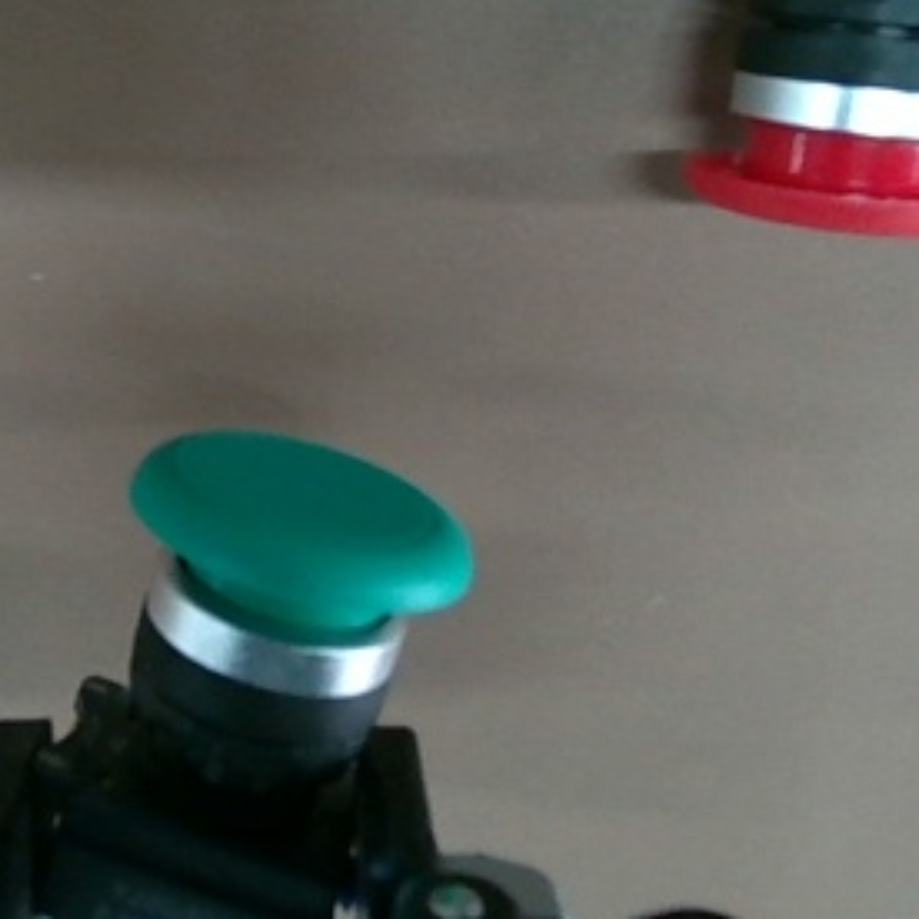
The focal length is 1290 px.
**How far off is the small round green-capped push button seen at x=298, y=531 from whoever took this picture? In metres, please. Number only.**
0.144

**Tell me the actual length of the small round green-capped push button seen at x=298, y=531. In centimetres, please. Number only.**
4.0

